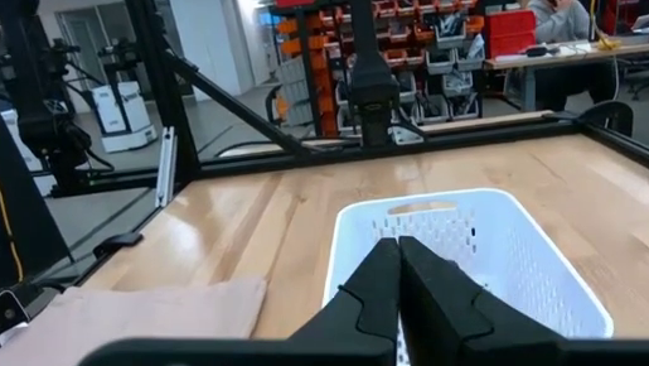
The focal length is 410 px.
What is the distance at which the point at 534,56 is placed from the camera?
209.6 cm

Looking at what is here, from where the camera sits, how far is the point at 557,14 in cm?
227.7

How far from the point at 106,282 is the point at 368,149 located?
1.492ft

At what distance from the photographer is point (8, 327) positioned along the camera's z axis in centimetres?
40.3

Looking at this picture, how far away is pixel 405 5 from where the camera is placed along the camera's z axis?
7.010 feet

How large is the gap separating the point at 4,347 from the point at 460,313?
46.4 cm

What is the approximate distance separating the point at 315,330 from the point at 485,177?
58.2 cm

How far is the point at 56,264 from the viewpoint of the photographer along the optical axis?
7.931ft

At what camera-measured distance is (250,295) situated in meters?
0.40

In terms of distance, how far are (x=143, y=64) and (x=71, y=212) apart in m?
2.98

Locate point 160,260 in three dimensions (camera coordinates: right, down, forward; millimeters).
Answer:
(-201, 96, 519)

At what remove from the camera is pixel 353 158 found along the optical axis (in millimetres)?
748

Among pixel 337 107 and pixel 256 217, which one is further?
pixel 337 107

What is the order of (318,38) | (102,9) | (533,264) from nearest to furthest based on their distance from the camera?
(533,264) → (318,38) → (102,9)

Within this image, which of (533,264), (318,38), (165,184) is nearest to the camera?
(533,264)

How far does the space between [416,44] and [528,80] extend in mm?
661

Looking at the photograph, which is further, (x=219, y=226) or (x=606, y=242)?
(x=219, y=226)

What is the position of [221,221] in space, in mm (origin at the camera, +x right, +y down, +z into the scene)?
(-147, 55, 599)

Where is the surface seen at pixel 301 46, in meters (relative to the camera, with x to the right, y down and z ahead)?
(-0.141, -0.881, 2.645)

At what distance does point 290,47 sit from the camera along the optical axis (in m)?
2.75

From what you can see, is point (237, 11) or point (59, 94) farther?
point (237, 11)

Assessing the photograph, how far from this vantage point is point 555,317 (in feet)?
0.78

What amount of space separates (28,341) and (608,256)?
0.55 m
